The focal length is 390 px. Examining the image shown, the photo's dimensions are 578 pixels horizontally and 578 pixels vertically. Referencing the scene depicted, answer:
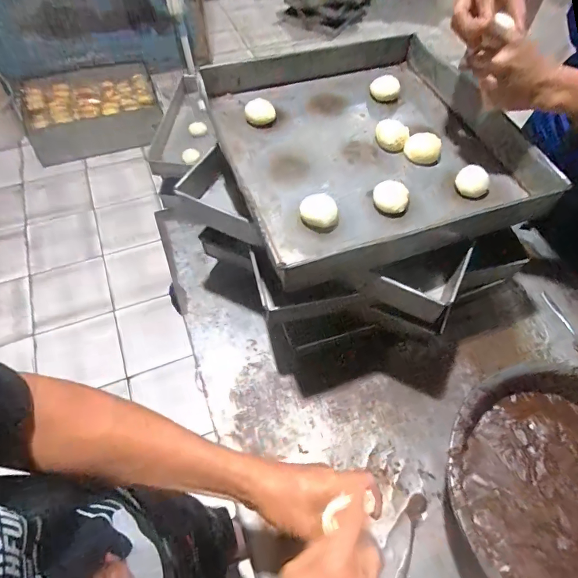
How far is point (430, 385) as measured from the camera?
69.1cm

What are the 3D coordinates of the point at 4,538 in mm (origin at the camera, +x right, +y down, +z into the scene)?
(-148, 130, 206)

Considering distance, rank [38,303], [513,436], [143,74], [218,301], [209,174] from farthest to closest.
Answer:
1. [143,74]
2. [38,303]
3. [218,301]
4. [209,174]
5. [513,436]

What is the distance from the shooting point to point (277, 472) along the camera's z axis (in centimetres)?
40.6

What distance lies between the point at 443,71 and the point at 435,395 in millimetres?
591

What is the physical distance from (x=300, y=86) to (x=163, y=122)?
0.71 meters

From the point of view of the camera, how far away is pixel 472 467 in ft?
1.89

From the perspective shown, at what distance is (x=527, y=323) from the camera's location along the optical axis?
0.78m

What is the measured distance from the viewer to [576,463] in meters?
0.56

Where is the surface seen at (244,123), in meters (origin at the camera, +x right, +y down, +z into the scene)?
(-0.082, -0.304, 0.720)

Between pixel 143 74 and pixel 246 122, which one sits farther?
pixel 143 74

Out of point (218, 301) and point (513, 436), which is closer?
point (513, 436)

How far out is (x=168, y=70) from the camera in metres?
2.50

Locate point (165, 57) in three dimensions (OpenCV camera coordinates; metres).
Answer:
(-0.758, -1.419, 2.407)

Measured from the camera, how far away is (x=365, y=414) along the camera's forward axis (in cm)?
68.0

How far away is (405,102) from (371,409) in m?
0.57

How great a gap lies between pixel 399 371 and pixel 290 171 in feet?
1.32

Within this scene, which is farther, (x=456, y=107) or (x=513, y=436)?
(x=456, y=107)

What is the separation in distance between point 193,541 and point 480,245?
0.63 m

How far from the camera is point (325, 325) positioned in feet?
2.12

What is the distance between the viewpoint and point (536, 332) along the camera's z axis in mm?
764

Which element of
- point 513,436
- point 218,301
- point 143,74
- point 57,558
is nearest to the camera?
point 57,558

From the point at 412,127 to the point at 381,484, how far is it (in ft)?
2.12
